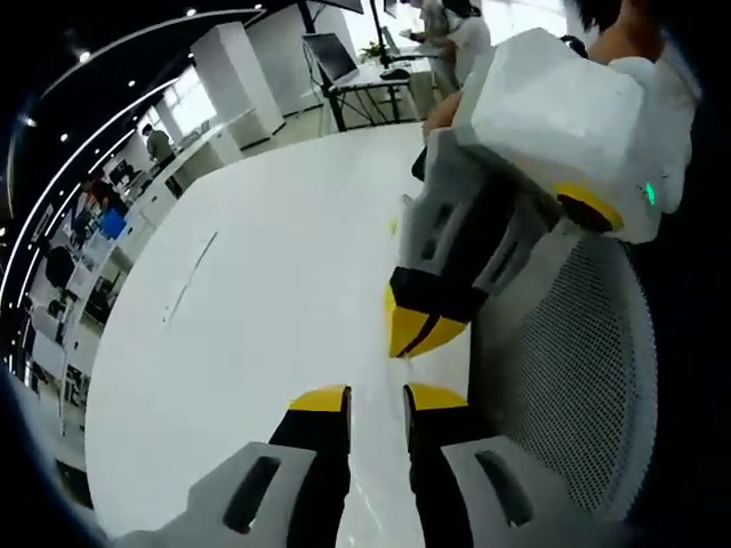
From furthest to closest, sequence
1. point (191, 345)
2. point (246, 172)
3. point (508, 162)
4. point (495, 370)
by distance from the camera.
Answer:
1. point (246, 172)
2. point (191, 345)
3. point (495, 370)
4. point (508, 162)

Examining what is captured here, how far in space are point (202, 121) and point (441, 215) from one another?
5757 mm

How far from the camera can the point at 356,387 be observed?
10.11 inches

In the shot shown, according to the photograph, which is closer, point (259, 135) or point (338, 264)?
point (338, 264)

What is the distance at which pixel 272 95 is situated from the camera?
3.463 metres

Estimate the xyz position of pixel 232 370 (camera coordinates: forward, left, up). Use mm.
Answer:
(299, 211, -142)

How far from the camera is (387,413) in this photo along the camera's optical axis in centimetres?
23.2

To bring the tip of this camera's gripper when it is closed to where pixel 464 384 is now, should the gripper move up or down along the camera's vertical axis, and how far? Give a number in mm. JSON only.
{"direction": "down", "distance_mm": 67}

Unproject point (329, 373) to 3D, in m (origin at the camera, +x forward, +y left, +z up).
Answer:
(0.273, 0.053, -0.118)

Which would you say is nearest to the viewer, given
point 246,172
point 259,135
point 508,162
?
point 508,162

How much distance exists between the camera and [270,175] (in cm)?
65.2

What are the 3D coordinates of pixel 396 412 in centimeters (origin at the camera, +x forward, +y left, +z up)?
(23.1, -2.6, -14.7)

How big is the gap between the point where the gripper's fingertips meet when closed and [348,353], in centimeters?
16.8

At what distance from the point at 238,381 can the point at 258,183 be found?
0.581 metres

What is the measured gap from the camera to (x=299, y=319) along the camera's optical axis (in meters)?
0.328

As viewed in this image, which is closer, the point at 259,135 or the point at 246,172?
the point at 246,172

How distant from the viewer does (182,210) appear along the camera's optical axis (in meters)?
0.765

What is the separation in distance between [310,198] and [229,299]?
0.275 meters

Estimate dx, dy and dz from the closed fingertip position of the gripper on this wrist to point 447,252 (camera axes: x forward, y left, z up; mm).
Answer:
(-8, -39, 62)

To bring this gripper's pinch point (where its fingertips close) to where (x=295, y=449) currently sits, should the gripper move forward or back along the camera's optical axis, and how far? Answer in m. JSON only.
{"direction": "back", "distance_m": 0.066}

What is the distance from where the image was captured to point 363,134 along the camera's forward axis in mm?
671

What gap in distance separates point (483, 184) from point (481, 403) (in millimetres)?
233

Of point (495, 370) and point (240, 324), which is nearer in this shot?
point (495, 370)

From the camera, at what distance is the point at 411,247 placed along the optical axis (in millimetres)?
114

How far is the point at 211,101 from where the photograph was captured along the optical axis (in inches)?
110.60

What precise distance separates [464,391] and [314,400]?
19.6cm

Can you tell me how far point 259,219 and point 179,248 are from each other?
34.1 centimetres
